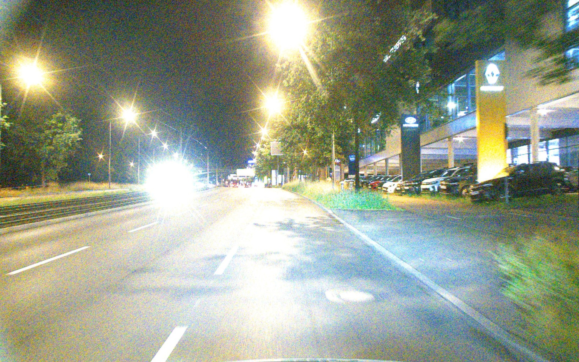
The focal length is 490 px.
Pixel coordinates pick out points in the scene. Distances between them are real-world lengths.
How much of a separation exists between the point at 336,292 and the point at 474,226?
7.76 metres

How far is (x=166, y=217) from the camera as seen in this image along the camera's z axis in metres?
18.3

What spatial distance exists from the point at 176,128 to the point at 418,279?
175 feet

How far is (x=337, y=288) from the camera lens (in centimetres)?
685

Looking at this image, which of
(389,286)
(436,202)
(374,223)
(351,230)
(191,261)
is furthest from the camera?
(436,202)

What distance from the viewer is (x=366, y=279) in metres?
7.48

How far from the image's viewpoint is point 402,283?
7.24 m

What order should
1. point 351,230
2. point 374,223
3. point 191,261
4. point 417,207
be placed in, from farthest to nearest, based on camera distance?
point 417,207
point 374,223
point 351,230
point 191,261

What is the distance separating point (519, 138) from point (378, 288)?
142 ft

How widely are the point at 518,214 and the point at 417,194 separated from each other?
15483 millimetres

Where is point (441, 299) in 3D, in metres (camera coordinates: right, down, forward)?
(1.92, 1.51, 6.34)

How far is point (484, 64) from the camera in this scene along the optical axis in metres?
24.0

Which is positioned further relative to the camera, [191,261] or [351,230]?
[351,230]

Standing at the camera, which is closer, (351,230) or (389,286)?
(389,286)

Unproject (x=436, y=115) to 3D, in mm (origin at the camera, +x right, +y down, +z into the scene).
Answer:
(6846, -2844, 23435)

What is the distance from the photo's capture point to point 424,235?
12.1 meters

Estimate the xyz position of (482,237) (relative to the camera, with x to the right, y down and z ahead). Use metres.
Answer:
(4.25, 1.27, 10.99)

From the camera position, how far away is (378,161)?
64452mm

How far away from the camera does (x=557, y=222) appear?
520 inches

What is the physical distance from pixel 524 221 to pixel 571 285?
29.8 feet

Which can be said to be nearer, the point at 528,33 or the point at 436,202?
the point at 528,33

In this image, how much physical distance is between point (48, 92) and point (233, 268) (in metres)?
59.0

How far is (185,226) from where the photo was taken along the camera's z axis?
1546 centimetres
